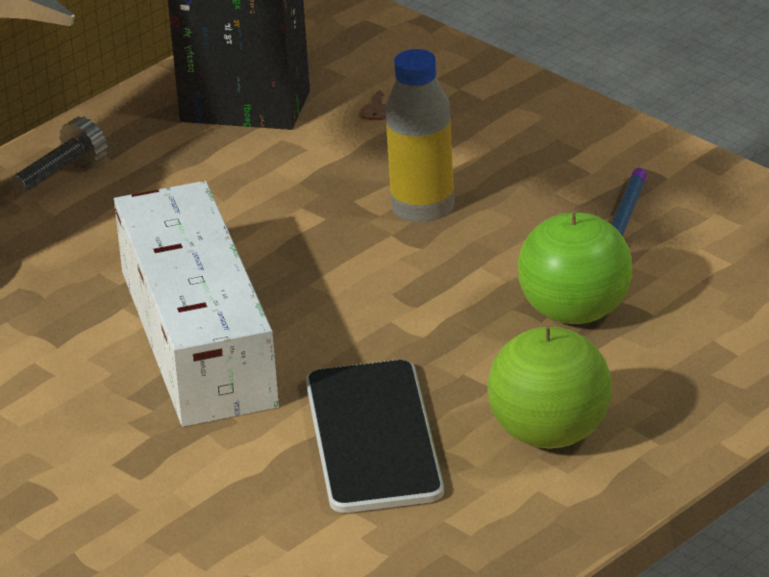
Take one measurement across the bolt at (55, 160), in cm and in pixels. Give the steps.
True size: about 8.2 cm
Edge pixels: (14, 188), (100, 131)
Size in the image = sqrt((100 - 14)^2 + (188 - 131)^2) = 103 px
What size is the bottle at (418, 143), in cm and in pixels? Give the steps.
True size: about 13.1 cm
Edge pixels: (414, 49), (423, 221)
Size in the image = sqrt((423 - 414)^2 + (221 - 49)^2) = 172 px
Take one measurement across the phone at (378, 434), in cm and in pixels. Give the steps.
True size: about 7.6 cm
Edge pixels: (318, 447), (428, 425)
Size in the image = sqrt((428 - 318)^2 + (447 - 425)^2) = 112 px
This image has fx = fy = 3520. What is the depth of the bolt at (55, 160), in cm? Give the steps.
Depth = focal length * true size / size in the image = 3520 * 8.2 / 103 = 280.2 cm
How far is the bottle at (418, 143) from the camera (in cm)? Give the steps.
Depth = focal length * true size / size in the image = 3520 * 13.1 / 172 = 268.1 cm
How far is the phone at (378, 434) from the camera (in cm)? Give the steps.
Depth = focal length * true size / size in the image = 3520 * 7.6 / 112 = 238.9 cm
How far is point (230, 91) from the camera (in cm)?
270.6
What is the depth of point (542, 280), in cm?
244.1
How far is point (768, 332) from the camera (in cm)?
245.9
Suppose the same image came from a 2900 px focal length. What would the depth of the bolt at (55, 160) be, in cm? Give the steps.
Depth = focal length * true size / size in the image = 2900 * 8.2 / 103 = 230.9 cm
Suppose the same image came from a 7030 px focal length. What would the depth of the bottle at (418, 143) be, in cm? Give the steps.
Depth = focal length * true size / size in the image = 7030 * 13.1 / 172 = 535.4 cm
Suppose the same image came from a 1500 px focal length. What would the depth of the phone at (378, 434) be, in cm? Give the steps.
Depth = focal length * true size / size in the image = 1500 * 7.6 / 112 = 101.8 cm
